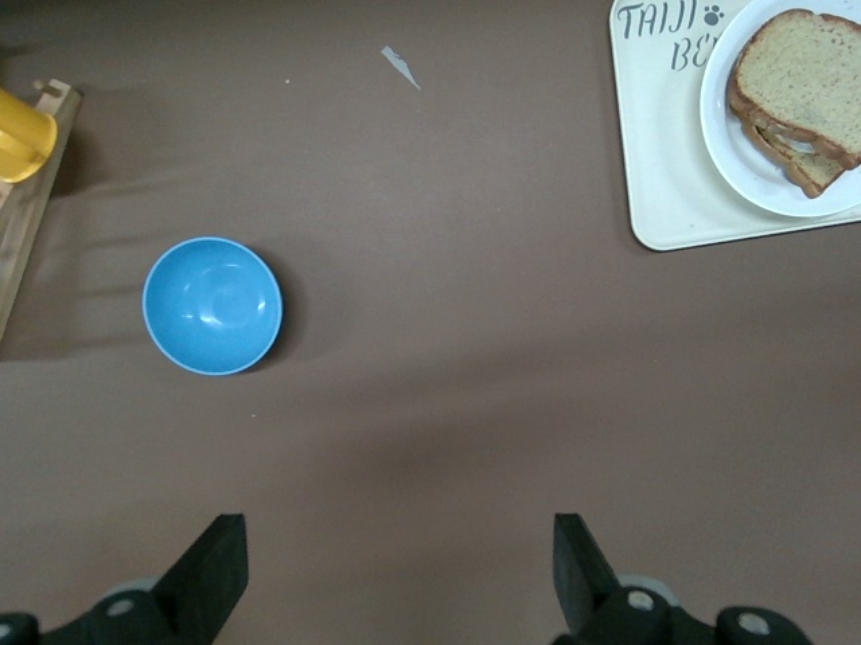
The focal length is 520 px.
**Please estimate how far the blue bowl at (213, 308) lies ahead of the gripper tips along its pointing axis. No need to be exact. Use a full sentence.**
The axial distance from the jaws to the blue bowl is 39 centimetres.

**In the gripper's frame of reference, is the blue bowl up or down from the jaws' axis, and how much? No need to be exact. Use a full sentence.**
The up/down move of the end effector in its own frame that lines it up with the blue bowl is 5 centimetres up.

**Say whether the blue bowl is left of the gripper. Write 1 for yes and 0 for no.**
1

